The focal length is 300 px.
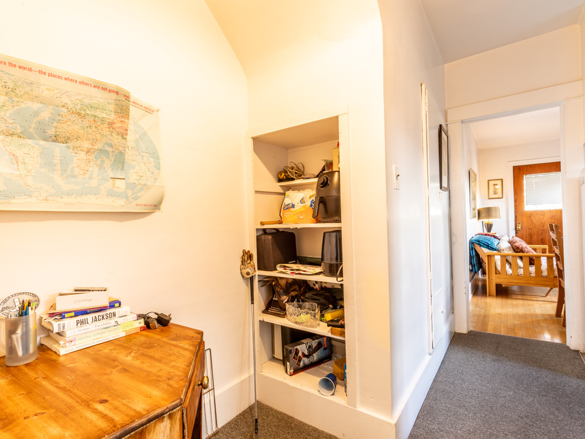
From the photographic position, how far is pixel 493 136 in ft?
19.3

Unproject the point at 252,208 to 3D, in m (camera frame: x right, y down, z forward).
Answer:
(-0.26, -0.07, 1.97)

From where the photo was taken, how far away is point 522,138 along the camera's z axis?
6092 millimetres

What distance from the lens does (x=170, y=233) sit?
4.98ft

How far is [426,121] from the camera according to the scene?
7.45 feet

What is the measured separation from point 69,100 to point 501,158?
7.93 metres

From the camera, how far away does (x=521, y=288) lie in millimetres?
4888

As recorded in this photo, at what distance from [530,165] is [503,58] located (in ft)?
15.6

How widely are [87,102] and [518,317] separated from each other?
4.42 m

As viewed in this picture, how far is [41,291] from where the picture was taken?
1080mm

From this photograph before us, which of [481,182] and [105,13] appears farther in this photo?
[481,182]

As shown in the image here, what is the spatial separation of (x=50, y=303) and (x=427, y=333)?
224cm

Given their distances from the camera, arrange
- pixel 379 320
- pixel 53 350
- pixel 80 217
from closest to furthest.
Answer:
1. pixel 53 350
2. pixel 80 217
3. pixel 379 320

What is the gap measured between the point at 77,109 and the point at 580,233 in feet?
11.7

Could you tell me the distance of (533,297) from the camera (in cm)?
436

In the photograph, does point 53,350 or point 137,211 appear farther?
point 137,211

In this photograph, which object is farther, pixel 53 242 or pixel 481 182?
pixel 481 182

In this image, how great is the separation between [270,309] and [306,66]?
1.54 m

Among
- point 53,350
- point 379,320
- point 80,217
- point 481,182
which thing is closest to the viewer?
point 53,350

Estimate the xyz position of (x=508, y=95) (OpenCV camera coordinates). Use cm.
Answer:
(204, -117, 288)

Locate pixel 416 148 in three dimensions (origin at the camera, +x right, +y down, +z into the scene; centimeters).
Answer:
(85, -49, 207)

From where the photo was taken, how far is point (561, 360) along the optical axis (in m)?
2.43

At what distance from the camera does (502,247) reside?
4747 millimetres
